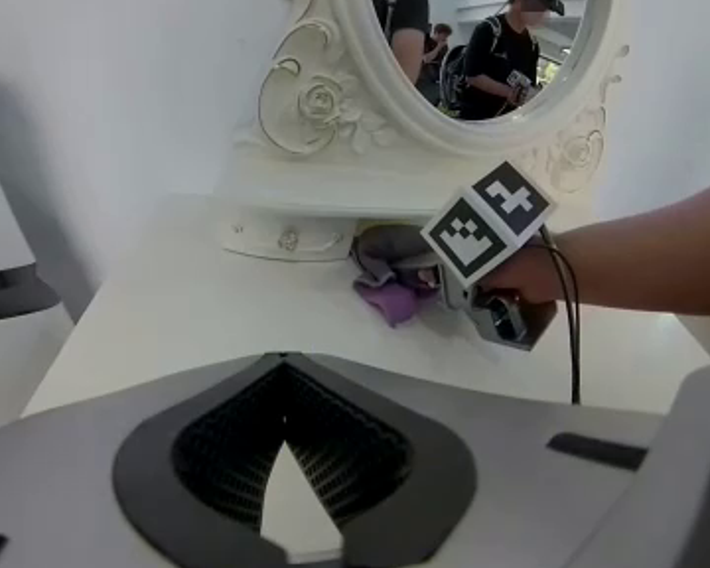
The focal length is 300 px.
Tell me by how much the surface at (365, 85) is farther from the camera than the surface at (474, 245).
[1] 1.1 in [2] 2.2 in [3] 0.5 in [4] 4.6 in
4
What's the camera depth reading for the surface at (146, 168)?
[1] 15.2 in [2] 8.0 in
1
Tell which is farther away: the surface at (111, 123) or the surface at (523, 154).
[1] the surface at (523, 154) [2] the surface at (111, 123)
1
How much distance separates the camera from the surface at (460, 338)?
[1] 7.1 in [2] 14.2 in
2
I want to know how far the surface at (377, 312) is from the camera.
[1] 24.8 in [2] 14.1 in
2
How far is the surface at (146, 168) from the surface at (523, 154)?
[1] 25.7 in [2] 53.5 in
1
